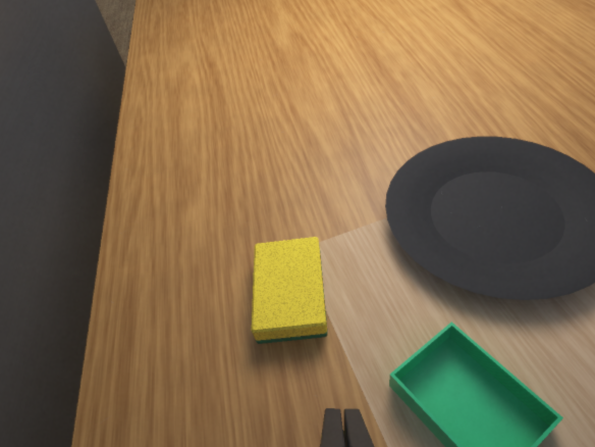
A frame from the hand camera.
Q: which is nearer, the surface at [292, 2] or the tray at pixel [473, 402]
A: the tray at pixel [473, 402]
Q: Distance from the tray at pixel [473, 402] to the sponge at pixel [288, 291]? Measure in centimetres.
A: 18.0 cm
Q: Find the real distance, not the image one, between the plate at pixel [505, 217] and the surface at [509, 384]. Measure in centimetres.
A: 18.7 cm
